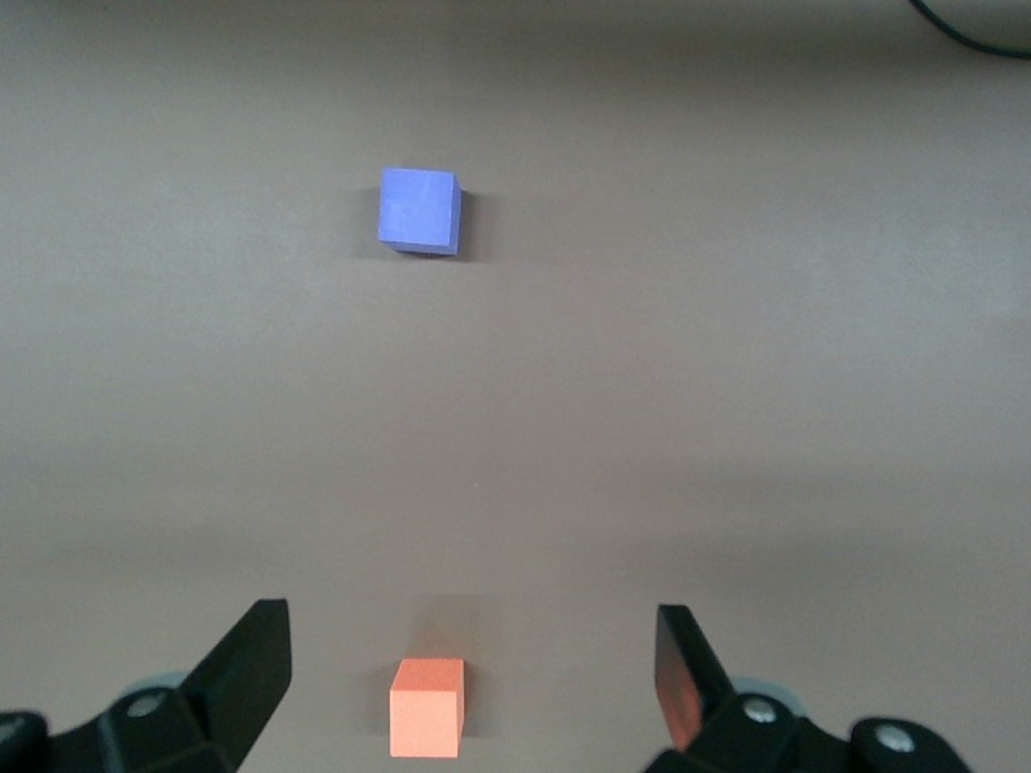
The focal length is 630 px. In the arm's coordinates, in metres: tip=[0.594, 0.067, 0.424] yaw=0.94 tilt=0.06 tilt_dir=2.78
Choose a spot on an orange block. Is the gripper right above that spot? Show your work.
Orange block: pixel (427, 691)
Spot straight below the gripper: (511, 425)
Gap right in the picture ≈ -0.078 m
Gap up in the picture ≈ -0.233 m
Picture right, in the arm's axes = (cos(yaw), sin(yaw)) = (cos(0.94), sin(0.94)) = (0.590, 0.808)
Picture up, in the arm's axes = (-sin(yaw), cos(yaw)) = (-0.808, 0.590)
Move = gap right · picture right + gap up · picture up = -0.078 · (0.590, 0.808) + (-0.233) · (-0.808, 0.590) = (0.142, -0.200) m
New position = tip + move = (0.594, 0.067) + (0.142, -0.200) = (0.736, -0.133) m
Length of the move = √(0.142² + (-0.200)²) = 0.245 m
Lined up (within 0.02 m)? 0.245 ≥ 0.02, so no
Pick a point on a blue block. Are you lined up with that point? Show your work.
Blue block: pixel (421, 200)
Spot straight below the gripper: (511, 425)
Gap right in the picture ≈ -0.068 m
Gap up in the picture ≈ 0.195 m
Picture right, in the arm's axes = (cos(yaw), sin(yaw)) = (cos(0.94), sin(0.94)) = (0.590, 0.808)
Picture up, in the arm's axes = (-sin(yaw), cos(yaw)) = (-0.808, 0.590)
Move = gap right · picture right + gap up · picture up = -0.068 · (0.590, 0.808) + 0.195 · (-0.808, 0.590) = (-0.198, 0.060) m
New position = tip + move = (0.594, 0.067) + (-0.198, 0.060) = (0.396, 0.127) m
Length of the move = √((-0.198)² + 0.060²) = 0.207 m
Lined up (within 0.02 m)? 0.207 ≥ 0.02, so no
